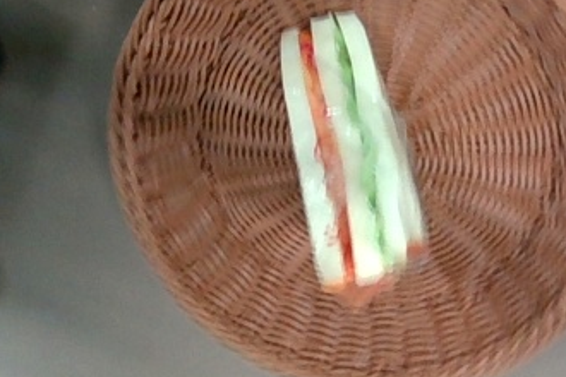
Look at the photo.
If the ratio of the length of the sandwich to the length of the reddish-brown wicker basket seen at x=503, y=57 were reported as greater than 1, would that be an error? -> yes
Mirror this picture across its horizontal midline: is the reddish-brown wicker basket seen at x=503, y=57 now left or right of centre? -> right
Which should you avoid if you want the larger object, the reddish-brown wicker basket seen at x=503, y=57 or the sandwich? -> the sandwich
